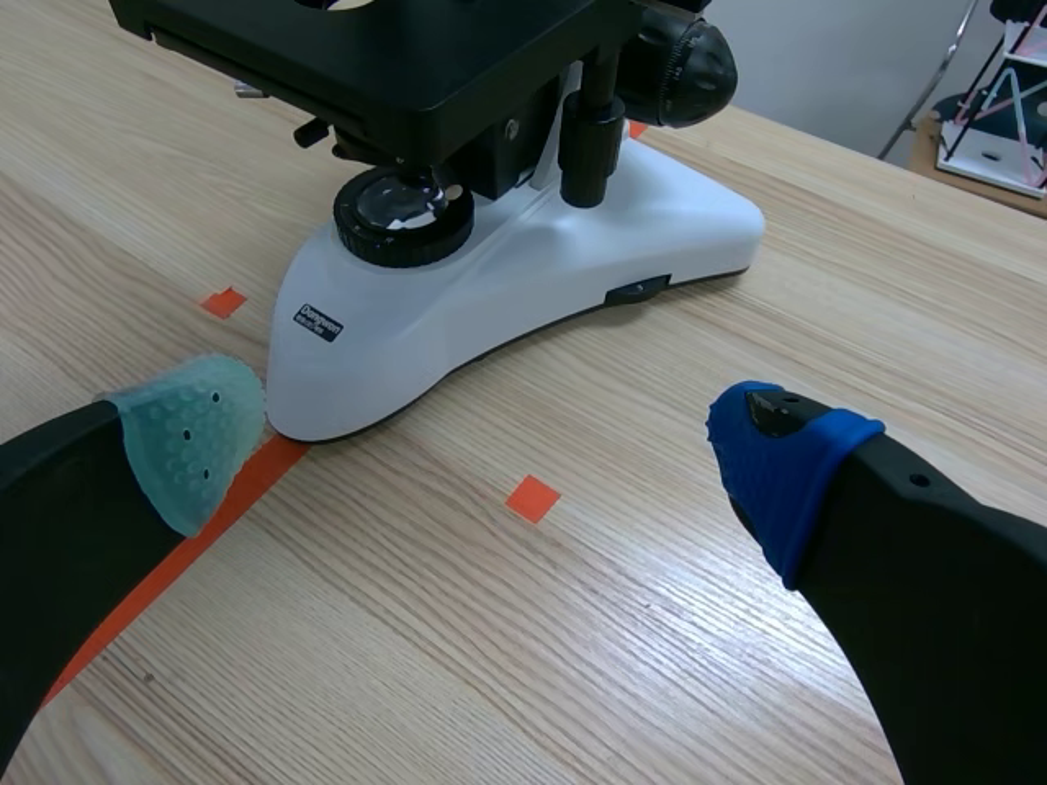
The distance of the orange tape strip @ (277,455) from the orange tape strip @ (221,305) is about 112 mm.
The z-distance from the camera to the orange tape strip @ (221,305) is 366 mm.
